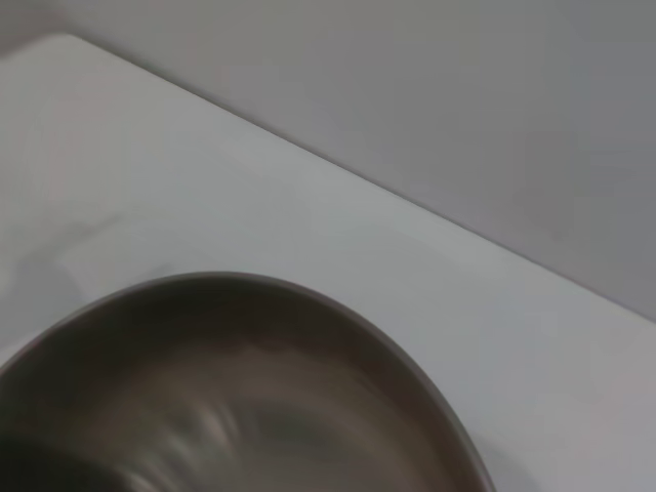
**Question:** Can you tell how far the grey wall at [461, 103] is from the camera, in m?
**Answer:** 0.400

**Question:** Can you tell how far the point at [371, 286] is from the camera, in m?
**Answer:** 0.429

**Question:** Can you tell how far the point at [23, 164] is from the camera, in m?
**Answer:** 0.521

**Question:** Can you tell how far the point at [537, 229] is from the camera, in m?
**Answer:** 0.437

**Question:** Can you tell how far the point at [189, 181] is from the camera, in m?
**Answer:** 0.504

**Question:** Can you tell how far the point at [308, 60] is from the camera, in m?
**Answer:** 0.454

